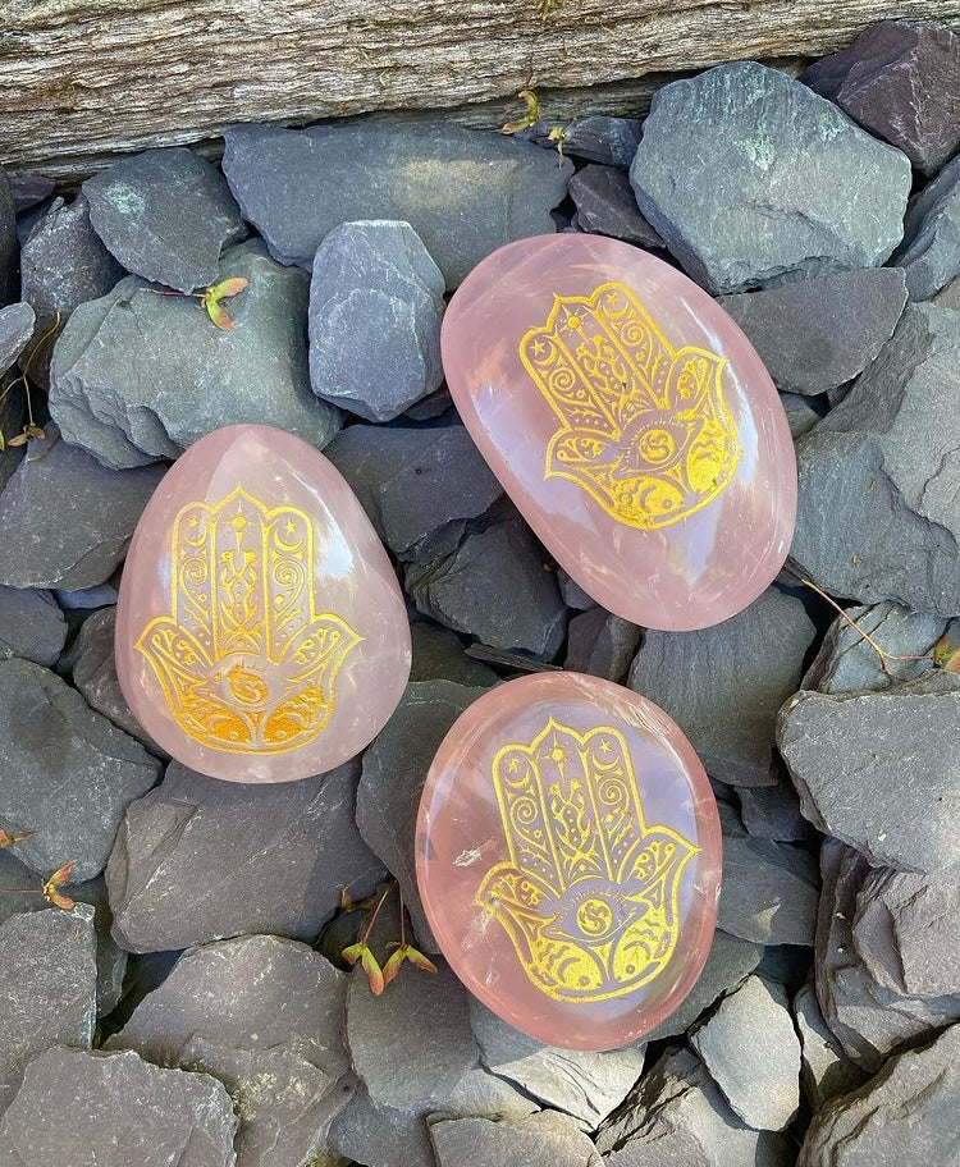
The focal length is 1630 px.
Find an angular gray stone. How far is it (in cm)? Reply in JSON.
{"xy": [392, 184], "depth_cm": 27.0}
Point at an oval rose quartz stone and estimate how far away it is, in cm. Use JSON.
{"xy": [626, 426], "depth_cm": 25.0}
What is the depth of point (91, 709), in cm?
27.2
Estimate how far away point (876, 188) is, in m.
0.265
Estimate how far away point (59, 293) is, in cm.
27.1
